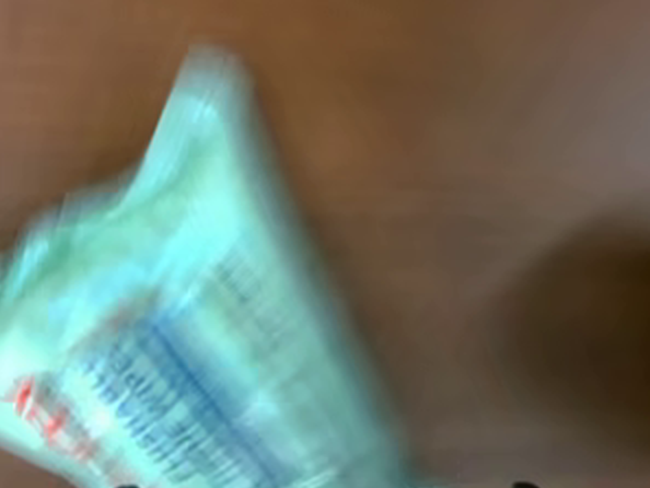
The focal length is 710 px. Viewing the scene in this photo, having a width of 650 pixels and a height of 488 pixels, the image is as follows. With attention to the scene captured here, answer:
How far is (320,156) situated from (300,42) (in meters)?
0.02

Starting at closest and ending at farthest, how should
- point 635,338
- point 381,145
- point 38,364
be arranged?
1. point 38,364
2. point 381,145
3. point 635,338

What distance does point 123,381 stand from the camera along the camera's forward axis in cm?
13.9

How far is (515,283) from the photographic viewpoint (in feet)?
0.59

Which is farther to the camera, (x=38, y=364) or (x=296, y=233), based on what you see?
(x=296, y=233)

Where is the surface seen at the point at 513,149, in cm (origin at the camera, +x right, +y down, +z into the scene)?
(4.5, -2.2, 17.0)

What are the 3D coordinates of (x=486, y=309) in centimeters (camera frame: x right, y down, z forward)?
(4.1, 1.7, 18.0)

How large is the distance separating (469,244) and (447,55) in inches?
1.77

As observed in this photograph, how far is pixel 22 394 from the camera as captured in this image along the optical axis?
13.8 cm

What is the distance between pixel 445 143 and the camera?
0.541ft

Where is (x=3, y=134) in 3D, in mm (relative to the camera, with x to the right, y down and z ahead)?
(-63, -21, 141)

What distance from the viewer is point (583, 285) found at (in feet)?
0.61

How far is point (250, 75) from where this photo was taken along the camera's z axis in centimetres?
15.0

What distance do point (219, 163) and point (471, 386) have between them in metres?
0.09

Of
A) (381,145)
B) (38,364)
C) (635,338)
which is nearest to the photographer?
(38,364)

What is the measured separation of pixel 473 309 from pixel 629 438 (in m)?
0.07

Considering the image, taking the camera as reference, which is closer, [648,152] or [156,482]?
[156,482]

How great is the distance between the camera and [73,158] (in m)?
0.14

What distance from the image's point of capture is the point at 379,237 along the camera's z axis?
0.17m

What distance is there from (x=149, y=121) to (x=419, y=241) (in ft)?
0.22

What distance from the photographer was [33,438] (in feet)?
0.46

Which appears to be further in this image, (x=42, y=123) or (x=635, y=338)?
(x=635, y=338)
